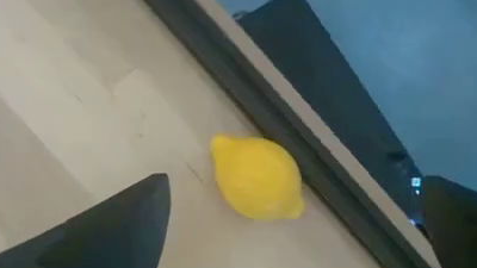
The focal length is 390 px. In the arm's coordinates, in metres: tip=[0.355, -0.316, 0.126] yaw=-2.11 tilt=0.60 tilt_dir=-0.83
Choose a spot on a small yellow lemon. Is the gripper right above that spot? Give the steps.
Small yellow lemon: pixel (256, 176)
Where the gripper would land: (235, 211)
Gap right in the picture ≈ 0.008 m
Gap up in the picture ≈ 0.016 m
Picture right, in the arm's axes = (cos(yaw), sin(yaw)) = (cos(-2.11), sin(-2.11)) = (-0.513, -0.858)
Picture up, in the arm's axes = (-sin(yaw), cos(yaw)) = (0.858, -0.513)
Move = gap right × picture right + gap up × picture up = 0.008 × (-0.513, -0.858) + 0.016 × (0.858, -0.513) = (0.010, -0.015) m
Target = tip + move = (0.355, -0.316) + (0.010, -0.015) = (0.365, -0.331) m
Length of the move = √(0.010² + (-0.015)²) = 0.018 m
Lined up (within 0.02 m)? 0.018 < 0.02, so yes
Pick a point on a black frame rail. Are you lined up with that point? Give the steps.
Black frame rail: pixel (266, 119)
Where the gripper would land: (235, 211)
Gap right in the picture ≈ 0.016 m
Gap up in the picture ≈ 0.051 m
Picture right, in the arm's axes = (cos(yaw), sin(yaw)) = (cos(-2.11), sin(-2.11)) = (-0.513, -0.858)
Picture up, in the arm's axes = (-sin(yaw), cos(yaw)) = (0.858, -0.513)
Move = gap right × picture right + gap up × picture up = 0.016 × (-0.513, -0.858) + 0.051 × (0.858, -0.513) = (0.036, -0.040) m
Target = tip + move = (0.355, -0.316) + (0.036, -0.040) = (0.391, -0.356) m
Length of the move = √(0.036² + (-0.040)²) = 0.054 m
Lined up (within 0.02 m)? 0.054 ≥ 0.02, so no
